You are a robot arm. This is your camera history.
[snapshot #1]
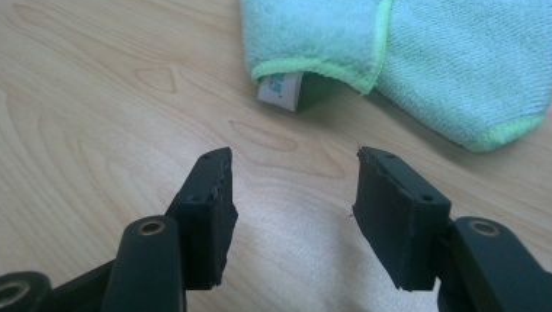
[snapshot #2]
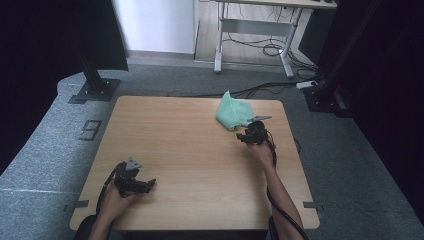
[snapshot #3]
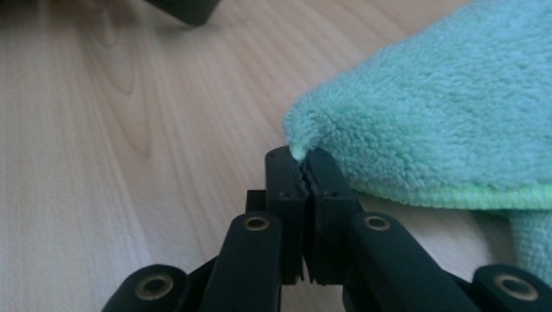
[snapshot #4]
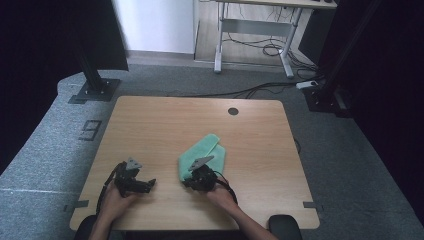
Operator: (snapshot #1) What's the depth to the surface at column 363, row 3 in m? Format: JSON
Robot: {"result_m": 0.149}
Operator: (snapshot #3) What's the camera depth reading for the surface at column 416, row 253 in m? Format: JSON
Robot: {"result_m": 0.062}
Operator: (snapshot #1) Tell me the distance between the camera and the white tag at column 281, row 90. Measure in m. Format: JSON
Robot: {"result_m": 0.148}
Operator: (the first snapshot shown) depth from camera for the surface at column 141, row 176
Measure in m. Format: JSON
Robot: {"result_m": 0.147}
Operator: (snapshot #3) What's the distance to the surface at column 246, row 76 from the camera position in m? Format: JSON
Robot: {"result_m": 0.149}
